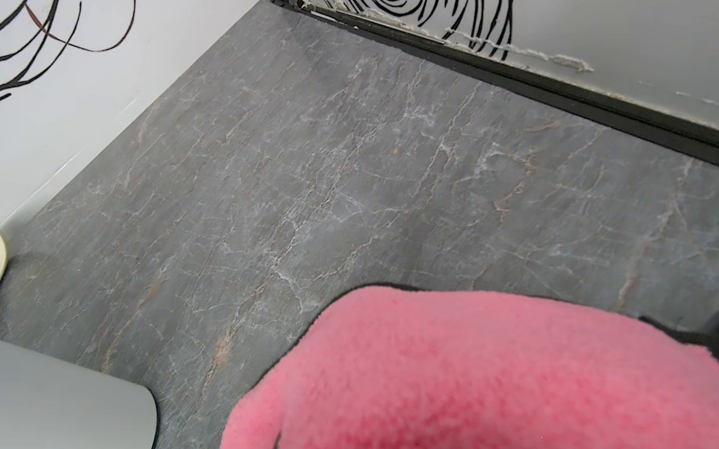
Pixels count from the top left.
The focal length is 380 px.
**Question:** Estimate the true distance between the spot at pixel (145,185) and the spot at pixel (337,289).
**Answer:** 267 mm

**Question:** How far back from the lens is the spot at pixel (417,253)?
**Answer:** 231 mm

**Question:** Please estimate how far the spot at pixel (417,253) lies from the spot at pixel (83,129).
**Answer:** 487 mm

**Question:** Compute the norm of the vector from the spot at pixel (554,189) to the spot at pixel (267,362).
**Answer:** 191 mm

**Question:** how far behind the spot at pixel (554,189), depth-wise, is the spot at pixel (83,129)?
**Answer:** 246 mm

**Question:** Which sits in front relative to the camera, the spot at pixel (145,185) or the spot at pixel (337,289)?
**Answer:** the spot at pixel (337,289)

